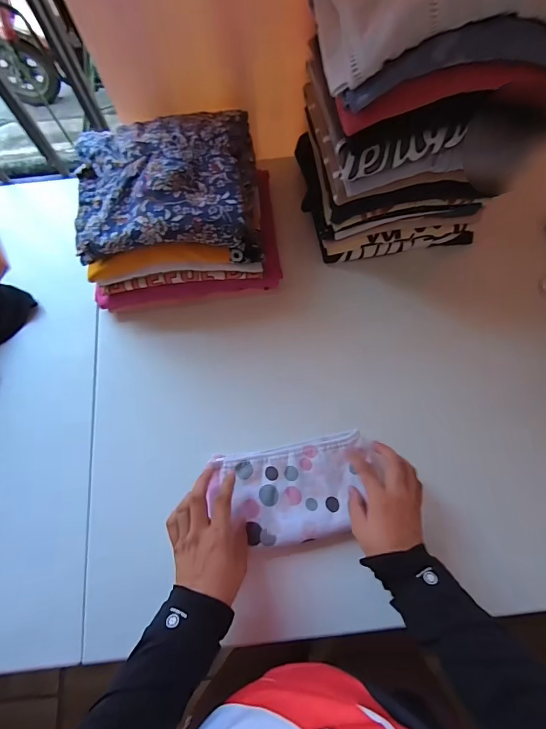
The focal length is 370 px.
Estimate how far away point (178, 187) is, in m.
0.483
